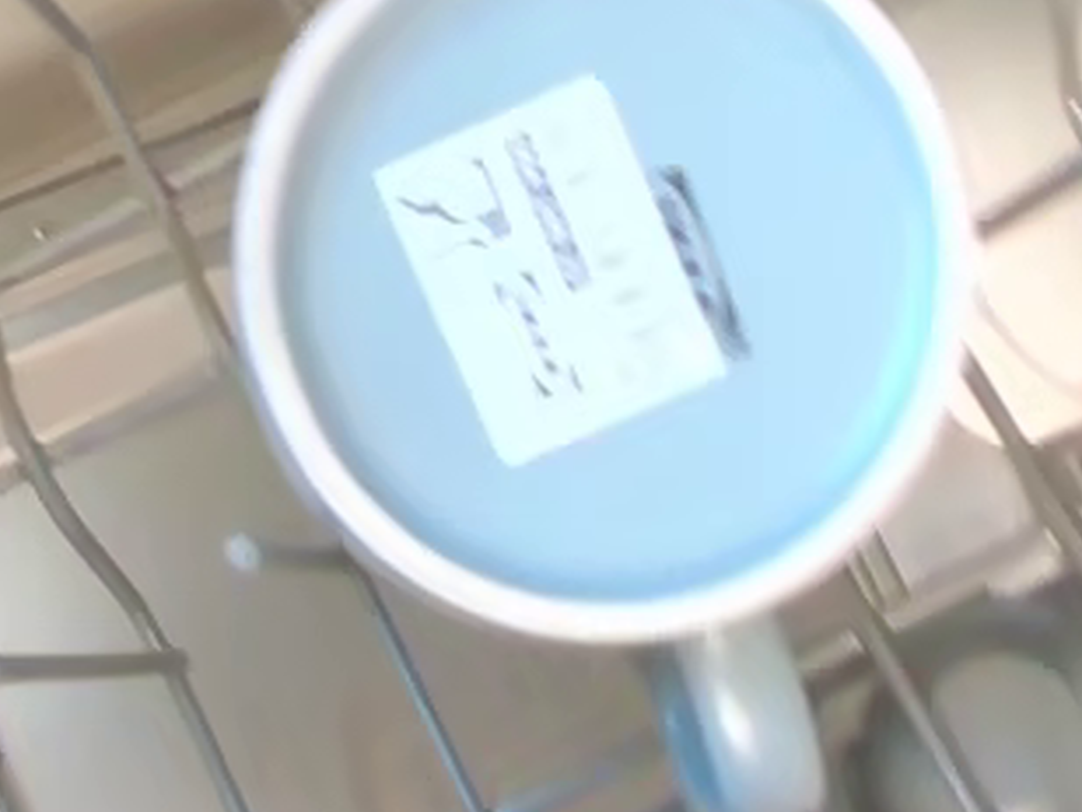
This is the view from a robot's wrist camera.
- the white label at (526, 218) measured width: 2.5 centimeters
